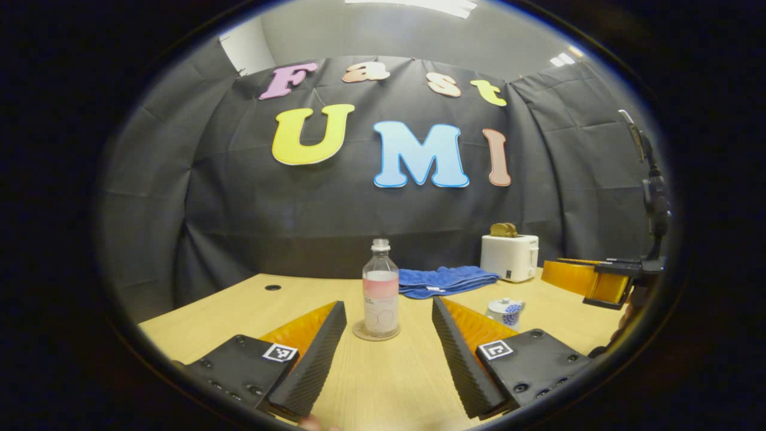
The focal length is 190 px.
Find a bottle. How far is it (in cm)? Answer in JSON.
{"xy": [379, 271], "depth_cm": 30.5}
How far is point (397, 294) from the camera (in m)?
0.318
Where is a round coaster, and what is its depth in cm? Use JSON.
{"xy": [360, 333], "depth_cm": 31.7}
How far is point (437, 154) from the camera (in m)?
0.743
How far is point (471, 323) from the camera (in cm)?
9.7
